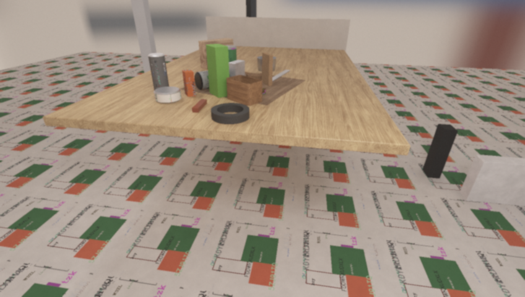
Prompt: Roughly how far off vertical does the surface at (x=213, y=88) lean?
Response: approx. 0 deg

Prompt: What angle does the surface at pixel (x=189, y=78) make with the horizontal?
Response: approx. 90 deg

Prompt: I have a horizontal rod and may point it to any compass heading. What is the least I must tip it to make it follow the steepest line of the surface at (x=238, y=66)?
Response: approx. 89 deg

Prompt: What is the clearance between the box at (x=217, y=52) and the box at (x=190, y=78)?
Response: approx. 54 millimetres

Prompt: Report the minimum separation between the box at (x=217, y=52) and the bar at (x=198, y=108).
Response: approx. 62 millimetres

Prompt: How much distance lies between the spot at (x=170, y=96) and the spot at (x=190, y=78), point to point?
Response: approx. 100 millimetres

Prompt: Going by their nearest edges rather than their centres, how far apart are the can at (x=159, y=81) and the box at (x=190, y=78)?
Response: approx. 60 millimetres

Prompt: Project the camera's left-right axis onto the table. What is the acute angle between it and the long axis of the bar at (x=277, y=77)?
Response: approx. 66 deg

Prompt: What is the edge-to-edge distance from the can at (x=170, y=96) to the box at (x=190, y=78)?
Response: approx. 23 millimetres

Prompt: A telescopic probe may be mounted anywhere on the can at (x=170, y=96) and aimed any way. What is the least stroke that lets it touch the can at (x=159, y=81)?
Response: approx. 25 millimetres

